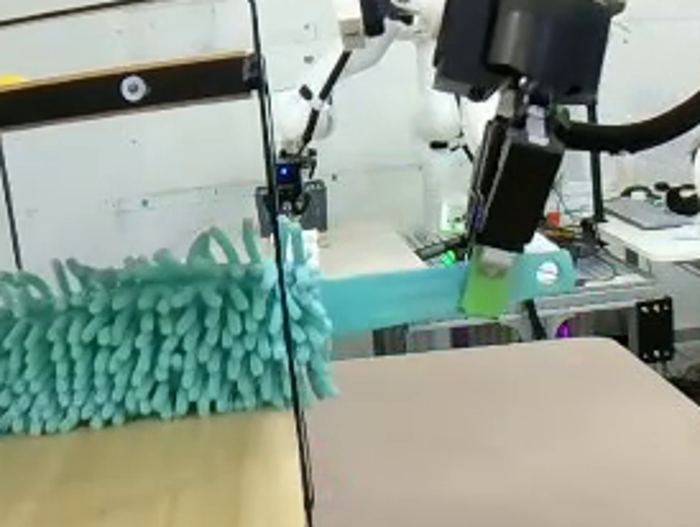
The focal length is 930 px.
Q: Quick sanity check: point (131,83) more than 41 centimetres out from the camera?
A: Nope.
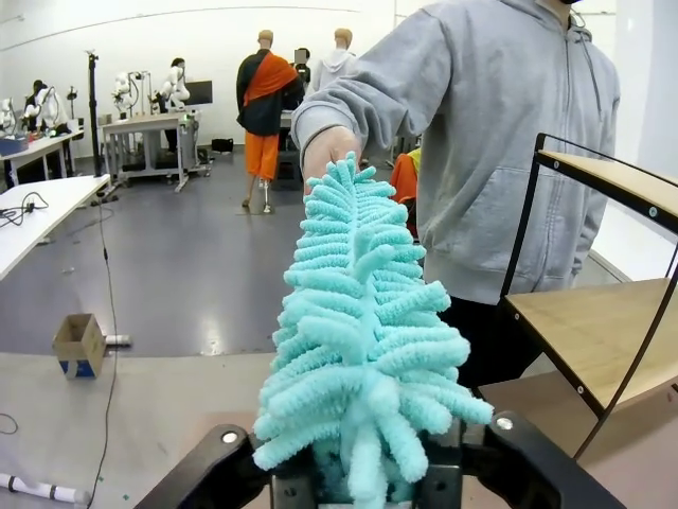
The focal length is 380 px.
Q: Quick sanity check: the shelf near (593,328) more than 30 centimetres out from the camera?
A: Yep.
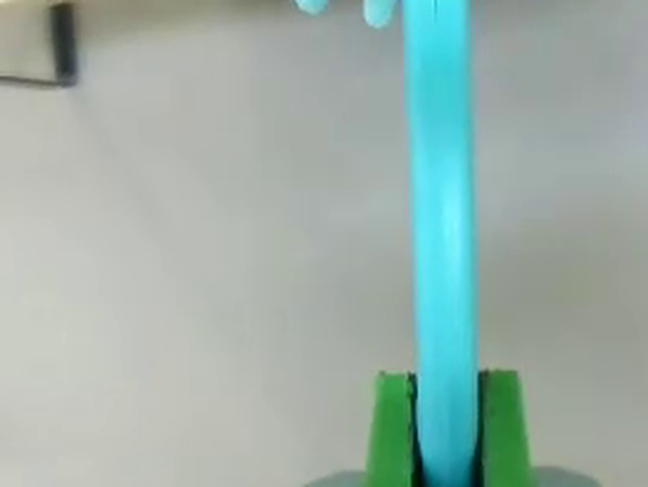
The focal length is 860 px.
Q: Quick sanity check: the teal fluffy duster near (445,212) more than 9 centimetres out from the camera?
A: Yep.
